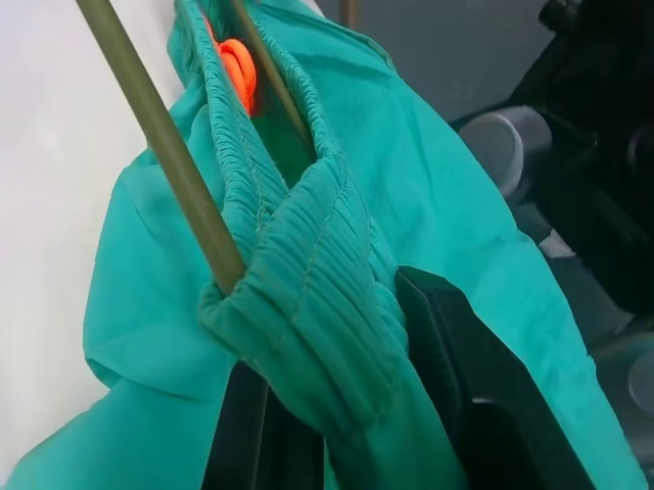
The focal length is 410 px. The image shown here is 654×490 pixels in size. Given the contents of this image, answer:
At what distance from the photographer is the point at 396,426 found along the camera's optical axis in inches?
2.27

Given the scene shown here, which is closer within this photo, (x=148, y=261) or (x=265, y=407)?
(x=265, y=407)

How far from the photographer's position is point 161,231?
16.6cm

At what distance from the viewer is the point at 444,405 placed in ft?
0.20

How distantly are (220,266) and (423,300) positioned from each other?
0.04 meters

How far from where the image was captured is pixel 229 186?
0.245ft

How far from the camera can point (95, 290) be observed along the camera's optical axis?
161 millimetres

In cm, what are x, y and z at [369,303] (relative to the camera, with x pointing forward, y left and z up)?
(6.4, -0.7, -0.9)

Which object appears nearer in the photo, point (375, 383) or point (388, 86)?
point (375, 383)

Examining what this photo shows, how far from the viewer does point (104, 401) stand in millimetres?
139

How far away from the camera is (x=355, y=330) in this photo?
2.37 inches

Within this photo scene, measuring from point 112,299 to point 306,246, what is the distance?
5.02 inches

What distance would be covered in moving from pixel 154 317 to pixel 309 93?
103mm

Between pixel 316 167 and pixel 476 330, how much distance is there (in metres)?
0.04

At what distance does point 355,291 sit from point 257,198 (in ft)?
0.08

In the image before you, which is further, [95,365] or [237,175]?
[95,365]

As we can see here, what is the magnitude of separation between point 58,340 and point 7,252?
6.4 cm

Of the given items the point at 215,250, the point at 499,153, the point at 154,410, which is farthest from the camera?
the point at 499,153

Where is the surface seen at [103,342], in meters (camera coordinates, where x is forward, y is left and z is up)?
(0.151, 0.085, -0.036)

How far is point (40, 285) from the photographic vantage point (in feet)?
0.65

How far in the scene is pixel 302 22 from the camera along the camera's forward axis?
18.9 cm

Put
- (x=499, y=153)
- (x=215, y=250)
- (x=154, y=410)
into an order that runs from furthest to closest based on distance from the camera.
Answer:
(x=499, y=153) → (x=154, y=410) → (x=215, y=250)

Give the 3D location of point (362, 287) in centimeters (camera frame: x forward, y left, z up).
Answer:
(6.5, -0.6, -0.7)
